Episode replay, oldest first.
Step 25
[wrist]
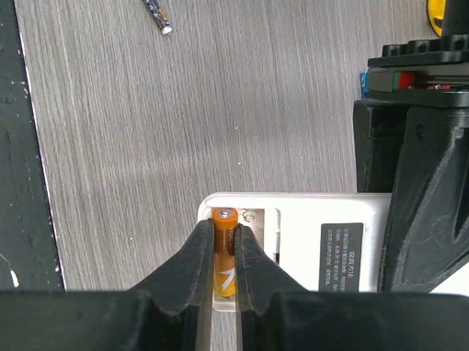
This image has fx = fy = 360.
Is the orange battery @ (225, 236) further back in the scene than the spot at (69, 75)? no
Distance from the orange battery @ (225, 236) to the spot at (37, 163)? 8.0 inches
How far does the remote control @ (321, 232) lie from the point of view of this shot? 5.7 inches
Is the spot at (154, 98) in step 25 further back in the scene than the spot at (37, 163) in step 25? yes
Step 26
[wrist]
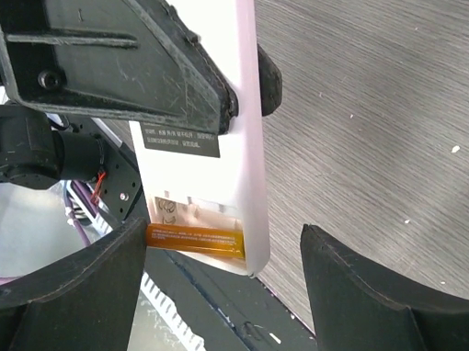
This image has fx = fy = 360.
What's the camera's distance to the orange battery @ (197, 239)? 5.3 inches
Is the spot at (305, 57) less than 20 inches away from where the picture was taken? yes
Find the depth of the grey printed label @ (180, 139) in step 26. 4.9 inches
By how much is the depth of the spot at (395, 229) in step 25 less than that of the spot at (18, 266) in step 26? 19.0 inches
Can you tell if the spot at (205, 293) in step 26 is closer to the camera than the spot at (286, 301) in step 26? no
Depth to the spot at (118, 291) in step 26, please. 4.3 inches
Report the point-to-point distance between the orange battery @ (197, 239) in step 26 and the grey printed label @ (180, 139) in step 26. 1.5 inches
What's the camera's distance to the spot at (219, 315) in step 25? 13.8 inches
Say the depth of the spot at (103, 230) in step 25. 11.6 inches
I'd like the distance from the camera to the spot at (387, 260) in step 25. 5.5 inches
